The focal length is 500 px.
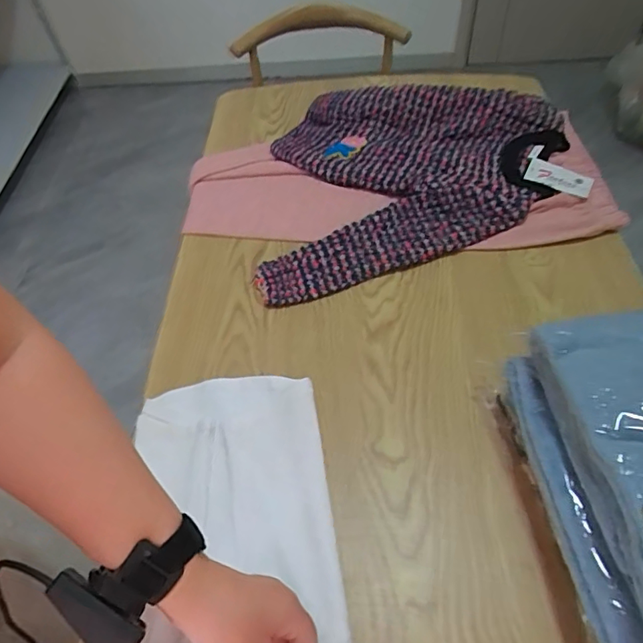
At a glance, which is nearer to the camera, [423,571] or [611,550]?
[611,550]

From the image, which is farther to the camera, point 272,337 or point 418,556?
point 272,337

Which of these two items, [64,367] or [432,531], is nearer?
[64,367]

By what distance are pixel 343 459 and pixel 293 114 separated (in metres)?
0.749

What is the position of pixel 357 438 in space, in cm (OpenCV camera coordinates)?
(3.6, 11.7, 50.7)

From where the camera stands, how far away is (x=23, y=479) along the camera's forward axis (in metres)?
0.308

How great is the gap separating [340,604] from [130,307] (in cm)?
144.8

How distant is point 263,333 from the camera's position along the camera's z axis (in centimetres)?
60.7

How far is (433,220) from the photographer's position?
2.276 feet

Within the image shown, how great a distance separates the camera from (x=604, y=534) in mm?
344

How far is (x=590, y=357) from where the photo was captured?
40.0cm

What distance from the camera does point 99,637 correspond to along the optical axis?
32.9 cm

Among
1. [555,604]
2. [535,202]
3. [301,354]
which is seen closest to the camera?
[555,604]

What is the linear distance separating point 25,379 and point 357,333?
14.47 inches

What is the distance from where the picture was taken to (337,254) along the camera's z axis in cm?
65.0

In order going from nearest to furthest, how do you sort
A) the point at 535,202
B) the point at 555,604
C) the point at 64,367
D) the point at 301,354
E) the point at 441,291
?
the point at 64,367 < the point at 555,604 < the point at 301,354 < the point at 441,291 < the point at 535,202

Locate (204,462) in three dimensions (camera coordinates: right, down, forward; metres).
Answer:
(-0.116, 0.139, 0.497)

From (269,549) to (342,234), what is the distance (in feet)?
1.315

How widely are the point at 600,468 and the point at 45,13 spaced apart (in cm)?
276.4

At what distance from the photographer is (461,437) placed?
50.4 cm

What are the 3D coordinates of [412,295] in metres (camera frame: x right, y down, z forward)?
(0.113, -0.032, 0.625)

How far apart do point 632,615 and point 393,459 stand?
0.218 metres

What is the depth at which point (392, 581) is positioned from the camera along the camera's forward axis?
1.391ft
